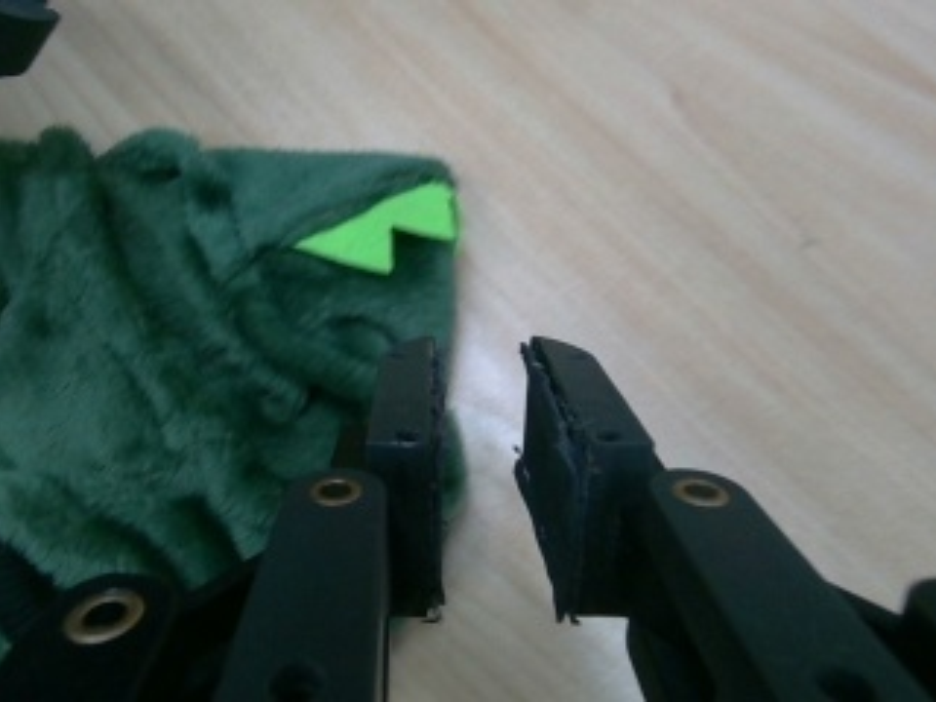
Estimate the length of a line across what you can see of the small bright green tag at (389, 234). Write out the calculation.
True size ≈ 3.2 cm
Edges: (334, 262), (451, 204)
Size in pixels = √((451 - 334)² + (262 - 204)²) = 131 px
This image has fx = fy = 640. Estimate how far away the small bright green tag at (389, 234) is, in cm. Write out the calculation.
Depth = focal length · true size / size in pixels = 640 · 3.2 / 131 = 15.6 cm
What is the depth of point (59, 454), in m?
0.137
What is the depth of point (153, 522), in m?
0.132
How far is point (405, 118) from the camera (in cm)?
19.0
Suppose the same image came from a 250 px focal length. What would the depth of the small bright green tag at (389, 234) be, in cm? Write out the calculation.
Depth = focal length · true size / size in pixels = 250 · 3.2 / 131 = 6.1 cm
